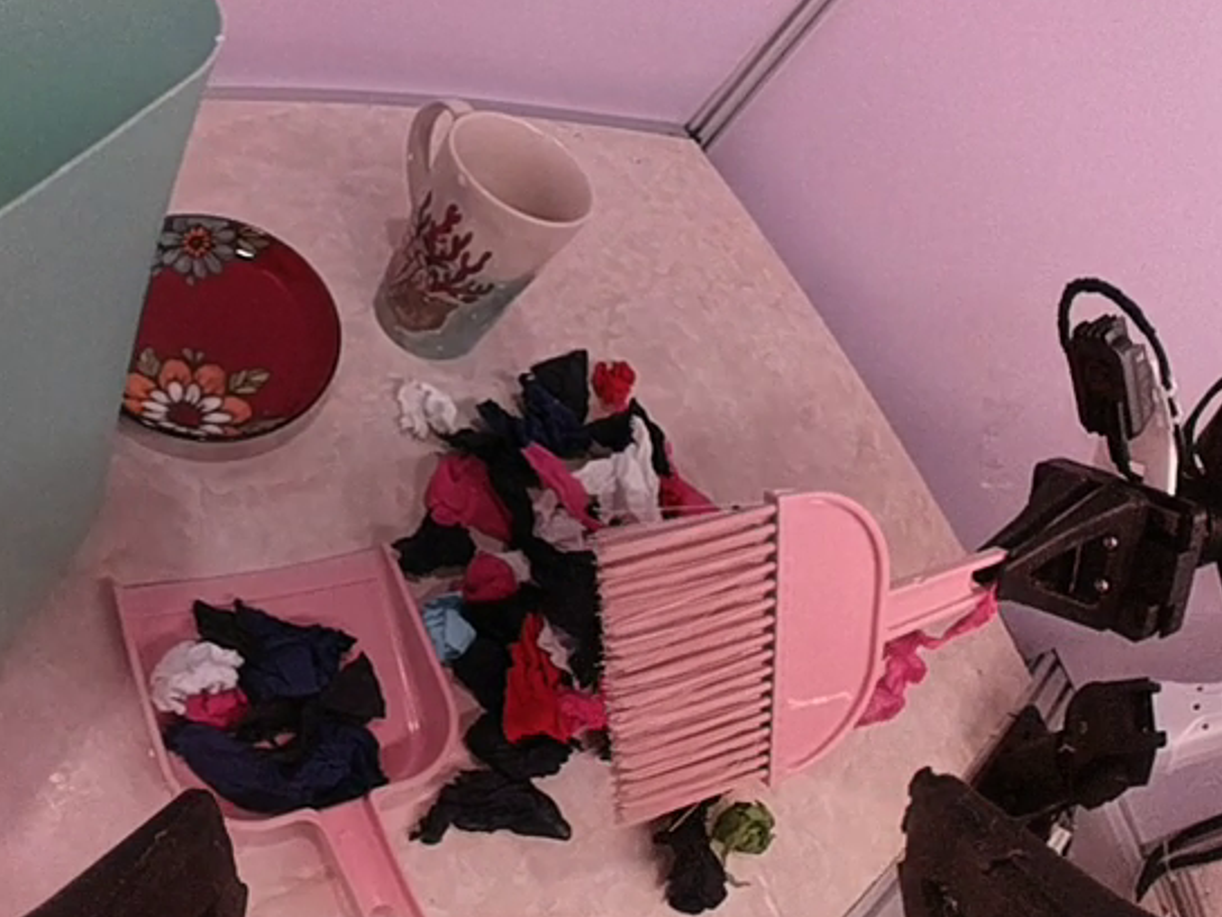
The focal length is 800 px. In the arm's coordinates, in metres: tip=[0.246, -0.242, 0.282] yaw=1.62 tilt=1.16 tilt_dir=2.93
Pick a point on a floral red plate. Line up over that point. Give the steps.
Floral red plate: at (239, 331)
Where the gripper would land: (256, 897)
Error right in the image ~ -0.061 m
Error up in the image ~ 0.293 m
Image right, in the arm's axes = (cos(yaw), sin(yaw)) = (cos(1.62), sin(1.62)) = (-0.049, 0.999)
Image up, in the arm's axes = (-sin(yaw), cos(yaw)) = (-0.999, -0.049)
Move = error right * image right + error up * image up = -0.061 * (-0.049, 0.999) + 0.293 * (-0.999, -0.049) = (-0.290, -0.075) m
New position = tip + move = (0.246, -0.242) + (-0.290, -0.075) = (-0.044, -0.317) m
Length of the move = sqrt((-0.290)**2 + (-0.075)**2) = 0.300 m
Already lined up (within 0.02 m)? 0.300 >= 0.02, so no
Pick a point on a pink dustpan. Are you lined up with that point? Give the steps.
Pink dustpan: at (356, 594)
Where the gripper would land: (256, 897)
Error right in the image ~ 0.032 m
Error up in the image ~ 0.156 m
Image right, in the arm's axes = (cos(yaw), sin(yaw)) = (cos(1.62), sin(1.62)) = (-0.049, 0.999)
Image up, in the arm's axes = (-sin(yaw), cos(yaw)) = (-0.999, -0.049)
Move = error right * image right + error up * image up = 0.032 * (-0.049, 0.999) + 0.156 * (-0.999, -0.049) = (-0.157, 0.024) m
New position = tip + move = (0.246, -0.242) + (-0.157, 0.024) = (0.089, -0.218) m
Length of the move = sqrt((-0.157)**2 + 0.024**2) = 0.159 m
Lined up (within 0.02 m)? 0.159 >= 0.02, so no
